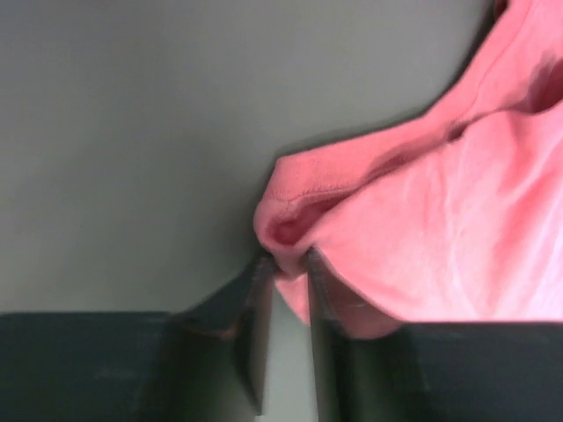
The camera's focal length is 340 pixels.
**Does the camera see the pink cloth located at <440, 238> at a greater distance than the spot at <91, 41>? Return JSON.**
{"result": true}

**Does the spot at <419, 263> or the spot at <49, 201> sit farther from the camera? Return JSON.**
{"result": "spot at <419, 263>"}

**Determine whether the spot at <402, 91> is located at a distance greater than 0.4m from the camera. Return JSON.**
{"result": false}

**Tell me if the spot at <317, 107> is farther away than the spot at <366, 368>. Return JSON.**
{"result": true}

